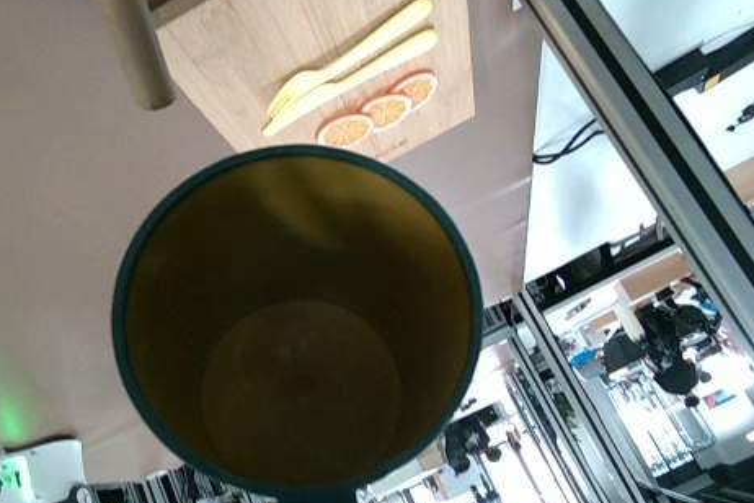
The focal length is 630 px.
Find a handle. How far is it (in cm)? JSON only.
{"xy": [412, 15], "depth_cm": 50.7}
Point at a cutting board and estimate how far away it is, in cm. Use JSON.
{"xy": [302, 0], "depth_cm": 45.4}
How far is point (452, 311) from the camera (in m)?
0.161
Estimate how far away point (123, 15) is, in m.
0.277
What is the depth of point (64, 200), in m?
0.560
